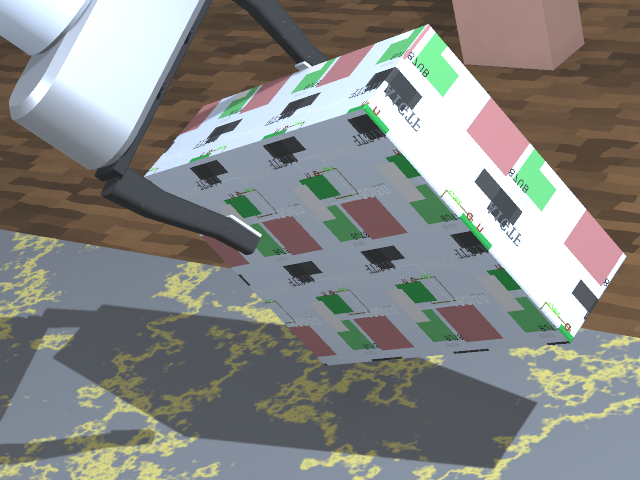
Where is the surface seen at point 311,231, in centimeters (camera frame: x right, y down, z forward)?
(-0.5, -0.5, 92.2)

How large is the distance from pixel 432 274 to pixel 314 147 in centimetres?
9.2

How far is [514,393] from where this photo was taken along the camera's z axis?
3.303 feet

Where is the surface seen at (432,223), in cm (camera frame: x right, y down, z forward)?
(5.5, -0.8, 84.3)

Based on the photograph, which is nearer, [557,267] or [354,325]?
[557,267]

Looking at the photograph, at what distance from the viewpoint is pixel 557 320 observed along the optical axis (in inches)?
33.44

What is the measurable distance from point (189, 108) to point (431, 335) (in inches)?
96.76

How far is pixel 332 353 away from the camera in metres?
1.023

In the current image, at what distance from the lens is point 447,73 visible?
32.65 inches

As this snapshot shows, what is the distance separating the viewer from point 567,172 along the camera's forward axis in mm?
2753

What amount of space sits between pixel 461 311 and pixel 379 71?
14.3 centimetres

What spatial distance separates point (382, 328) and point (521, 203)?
0.148 m

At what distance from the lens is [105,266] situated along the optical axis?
1273 mm

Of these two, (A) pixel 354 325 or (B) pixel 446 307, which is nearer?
(B) pixel 446 307

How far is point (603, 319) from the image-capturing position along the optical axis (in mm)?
2339

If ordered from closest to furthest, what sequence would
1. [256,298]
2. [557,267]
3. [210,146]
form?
[557,267]
[210,146]
[256,298]

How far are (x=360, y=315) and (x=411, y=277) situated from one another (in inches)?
2.96

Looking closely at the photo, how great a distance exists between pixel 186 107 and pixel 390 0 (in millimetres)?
561

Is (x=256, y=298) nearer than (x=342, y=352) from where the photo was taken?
No

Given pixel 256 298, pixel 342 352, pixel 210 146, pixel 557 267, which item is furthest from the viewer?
pixel 256 298

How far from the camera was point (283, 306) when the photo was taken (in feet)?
3.322

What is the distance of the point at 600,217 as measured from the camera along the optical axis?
2597 millimetres

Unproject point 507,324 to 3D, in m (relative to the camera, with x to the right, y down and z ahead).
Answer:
(0.096, 0.043, 0.875)
